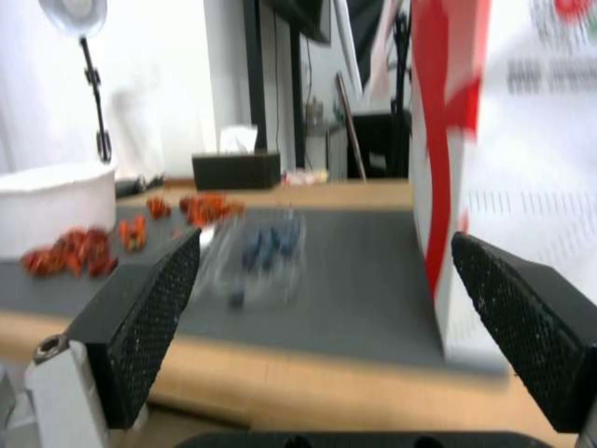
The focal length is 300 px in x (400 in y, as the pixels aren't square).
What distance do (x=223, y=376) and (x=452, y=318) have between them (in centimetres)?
17.5

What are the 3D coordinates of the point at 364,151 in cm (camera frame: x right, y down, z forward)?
(60.9, -51.5, 282.9)

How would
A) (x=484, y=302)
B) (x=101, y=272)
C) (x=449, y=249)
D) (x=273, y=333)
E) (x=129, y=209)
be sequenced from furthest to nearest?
(x=129, y=209) → (x=101, y=272) → (x=273, y=333) → (x=449, y=249) → (x=484, y=302)

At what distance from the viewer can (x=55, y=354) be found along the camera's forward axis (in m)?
0.065

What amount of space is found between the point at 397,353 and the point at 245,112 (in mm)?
995

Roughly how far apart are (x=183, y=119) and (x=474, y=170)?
2.935ft

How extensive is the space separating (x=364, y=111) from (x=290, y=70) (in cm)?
149.6

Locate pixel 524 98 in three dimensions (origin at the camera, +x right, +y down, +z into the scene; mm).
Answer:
(133, -56, 177)

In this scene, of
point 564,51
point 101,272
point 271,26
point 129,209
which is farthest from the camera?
point 271,26

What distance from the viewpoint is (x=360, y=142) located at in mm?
2837

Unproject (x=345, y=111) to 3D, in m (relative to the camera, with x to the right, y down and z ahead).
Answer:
(0.412, -0.767, 2.713)

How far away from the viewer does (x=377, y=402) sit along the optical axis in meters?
0.204

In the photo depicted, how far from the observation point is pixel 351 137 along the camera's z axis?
8.967ft

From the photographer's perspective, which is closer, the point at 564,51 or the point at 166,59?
the point at 564,51

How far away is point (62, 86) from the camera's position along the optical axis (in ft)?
3.473

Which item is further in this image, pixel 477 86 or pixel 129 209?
pixel 129 209

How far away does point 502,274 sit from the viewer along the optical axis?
0.090 metres

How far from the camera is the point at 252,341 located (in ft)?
0.896

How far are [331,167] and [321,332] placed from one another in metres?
1.901

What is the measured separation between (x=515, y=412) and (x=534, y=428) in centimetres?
1.1

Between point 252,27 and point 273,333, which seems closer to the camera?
point 273,333

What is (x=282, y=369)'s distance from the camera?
0.785ft

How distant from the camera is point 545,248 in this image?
0.191m
